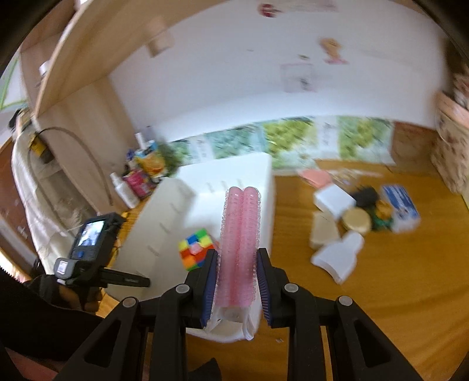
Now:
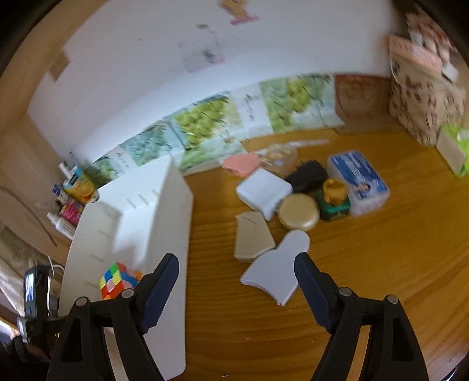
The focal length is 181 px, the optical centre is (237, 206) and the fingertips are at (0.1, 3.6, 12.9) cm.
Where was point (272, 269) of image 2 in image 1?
[338, 256]
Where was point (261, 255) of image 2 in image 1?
[331, 244]
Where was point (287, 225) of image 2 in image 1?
[349, 228]
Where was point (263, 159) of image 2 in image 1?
[335, 177]
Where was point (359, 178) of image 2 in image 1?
[401, 204]
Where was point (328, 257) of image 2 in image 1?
[373, 256]
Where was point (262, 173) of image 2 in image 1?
[335, 187]
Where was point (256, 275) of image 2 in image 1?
[326, 257]
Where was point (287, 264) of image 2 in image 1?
[348, 255]
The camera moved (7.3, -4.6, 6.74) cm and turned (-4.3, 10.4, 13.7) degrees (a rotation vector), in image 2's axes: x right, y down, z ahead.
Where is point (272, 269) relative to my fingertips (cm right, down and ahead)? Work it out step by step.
Match in image 1: (338, 256)
Lens distortion: significant, but it mostly cancels in the depth
Without the rotation = (338, 256) rotated by (4.3, -10.4, -13.7) degrees = (304, 219)
Shift in y = 219 - 269 = -50 px
Pixels from centre = 219 - 206 = 13 px
Depth = (focal length * move down - pixels from centre * move ahead) / shift = (181 * (-4.6) - 13 * 6.74) / (-50) = (-832.6 - 87.62) / (-50) = -920.22 / (-50) = 18.4 cm
Right of the camera ≈ 3.7 cm
Down from the camera ≈ 6.8 cm
Offset = (right, down, depth) - fingertips = (3.7, 6.8, 18.4) - (0.1, 3.6, 12.9) = (3.6, 3.2, 5.5) cm
If I closed now, would that point be between the fingertips? no
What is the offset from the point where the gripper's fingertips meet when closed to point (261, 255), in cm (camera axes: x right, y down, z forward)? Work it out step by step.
Match in image 1: (331, 244)
Lens distortion: significant, but it mostly cancels in the depth
Without the rotation = (331, 244) rotated by (4.3, -10.4, -13.7) degrees = (296, 210)
Shift in y = 210 - 255 = -45 px
Pixels from centre = 210 - 206 = 4 px
Depth = (focal length * move down - pixels from centre * move ahead) / shift = (181 * (-4.6) - 4 * 6.74) / (-45) = (-832.6 - 26.96) / (-45) = -859.56 / (-45) = 19.1 cm
Right of the camera = (x - centre x) * depth / focal length = (261 - 237) * 19.1 / 181 = 2.5 cm
Down from the camera = (y - centre y) * depth / focal length = (255 - 206) * 19.1 / 181 = 5.2 cm
Offset = (right, down, depth) - fingertips = (2.5, 5.2, 19.1) - (0.1, 3.6, 12.9) = (2.4, 1.6, 6.2) cm
If I closed now, would that point be between the fingertips? no
